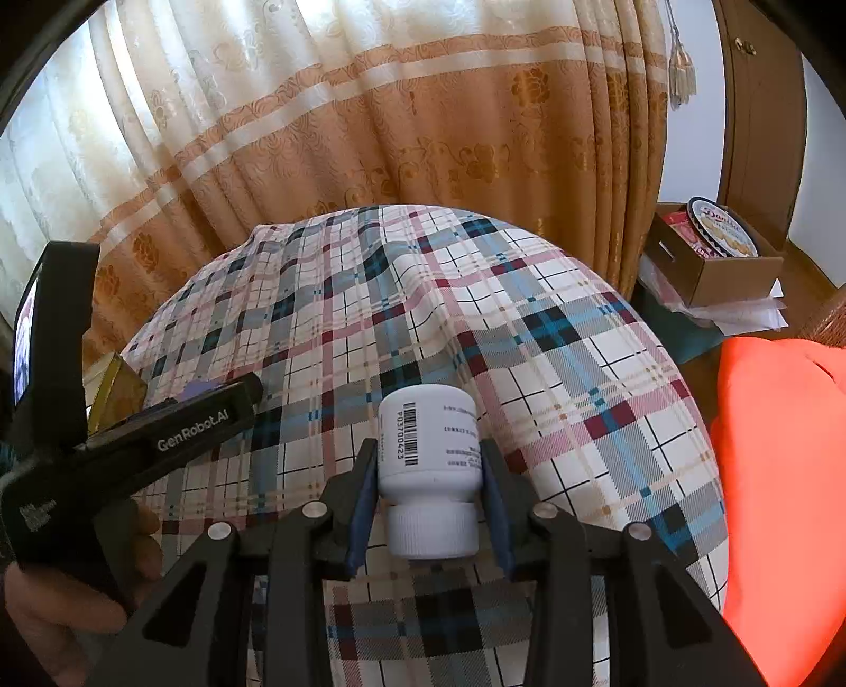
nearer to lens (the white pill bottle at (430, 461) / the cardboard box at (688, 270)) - The white pill bottle
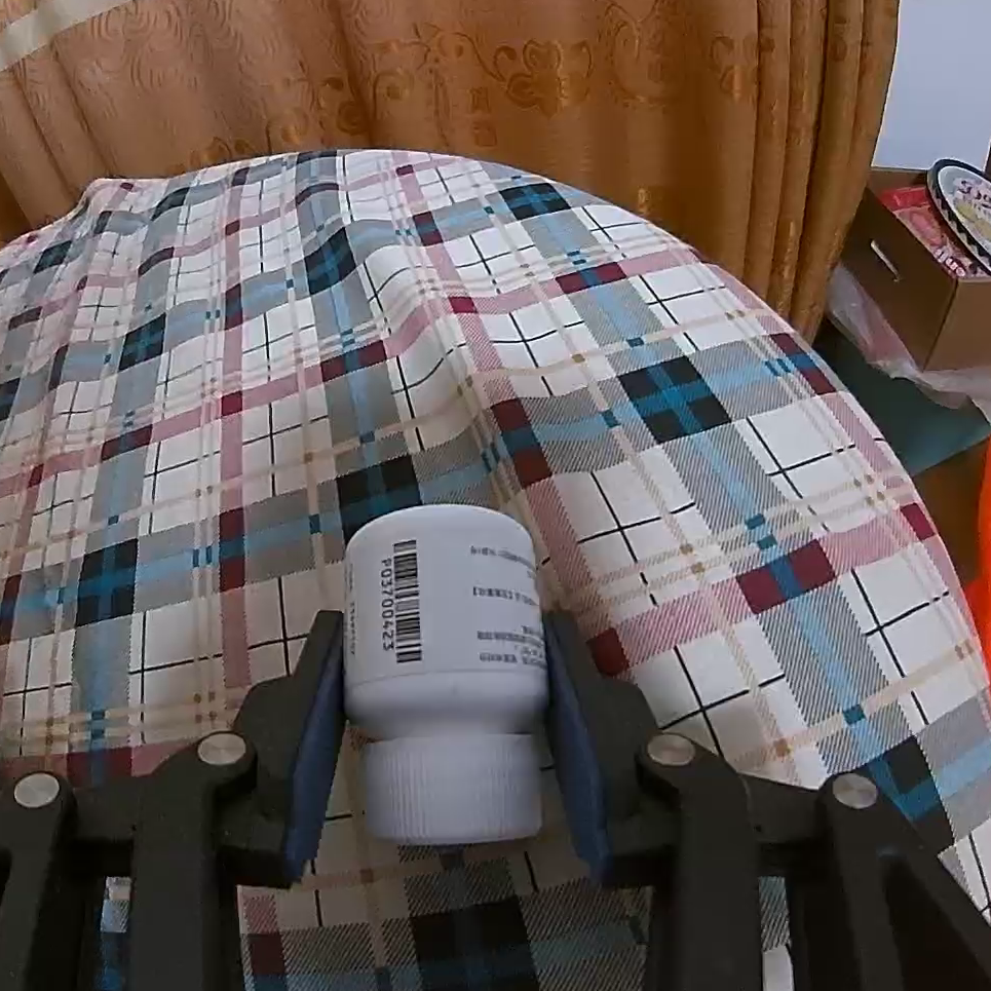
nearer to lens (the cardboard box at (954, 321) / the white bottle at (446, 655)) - The white bottle
